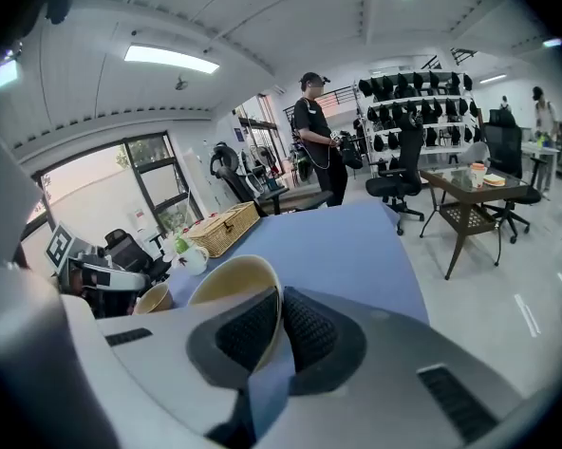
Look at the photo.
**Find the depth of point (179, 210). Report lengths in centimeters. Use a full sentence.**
Point (179, 210) lies at roughly 278.5 centimetres from the camera.

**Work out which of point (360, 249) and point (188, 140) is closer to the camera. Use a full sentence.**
Between point (360, 249) and point (188, 140), the one more in the foreground is point (360, 249).

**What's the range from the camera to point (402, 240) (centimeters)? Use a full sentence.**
The depth at point (402, 240) is 114.5 centimetres.

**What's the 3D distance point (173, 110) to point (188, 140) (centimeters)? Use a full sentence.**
A string stretched from point (173, 110) to point (188, 140) would measure 76.1 centimetres.

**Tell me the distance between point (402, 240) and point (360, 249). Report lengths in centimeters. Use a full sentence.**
Point (402, 240) and point (360, 249) are 132.1 centimetres apart.

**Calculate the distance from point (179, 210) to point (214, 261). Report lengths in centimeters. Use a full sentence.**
The actual distance between point (179, 210) and point (214, 261) is close to 309.9 centimetres.

